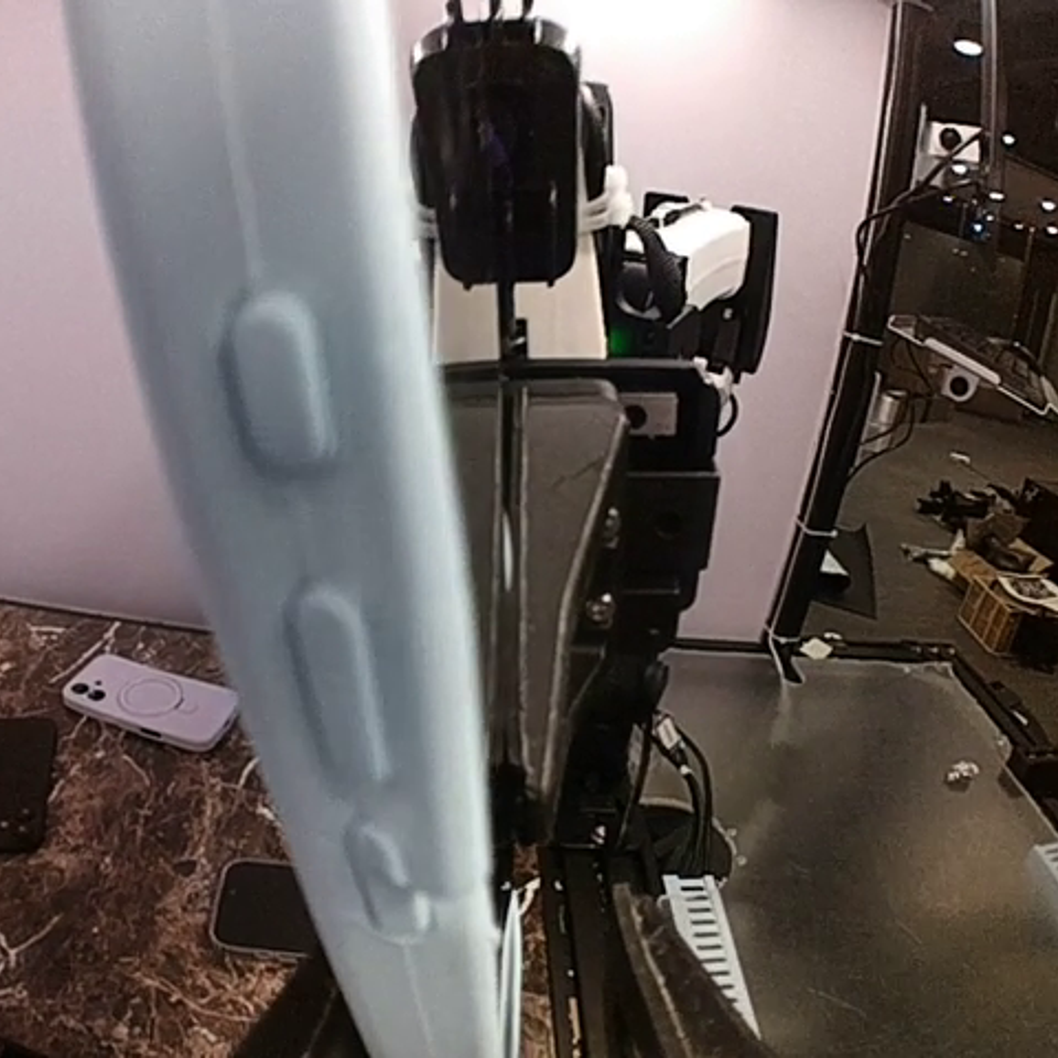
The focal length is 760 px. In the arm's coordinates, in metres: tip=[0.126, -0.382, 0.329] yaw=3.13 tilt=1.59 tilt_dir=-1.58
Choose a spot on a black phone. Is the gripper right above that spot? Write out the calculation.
Black phone: pixel (261, 909)
Spot straight below the gripper: below the image
Gap right in the image ≈ -0.110 m
Gap up in the image ≈ 0.234 m
Image right, in the arm's axes = (cos(yaw), sin(yaw)) = (cos(3.13), sin(3.13)) = (-1.000, 0.012)
Image up, in the arm's axes = (-sin(yaw), cos(yaw)) = (-0.012, -1.000)
Move = gap right × image right + gap up × image up = -0.110 × (-1.000, 0.012) + 0.234 × (-0.012, -1.000) = (0.107, -0.235) m
Goal = tip + move = (0.126, -0.382) + (0.107, -0.235) = (0.233, -0.617) m
Distance to move = √(0.107² + (-0.235)²) = 0.258 m
Lined up (within 0.02 m)? 0.258 ≥ 0.02, so no
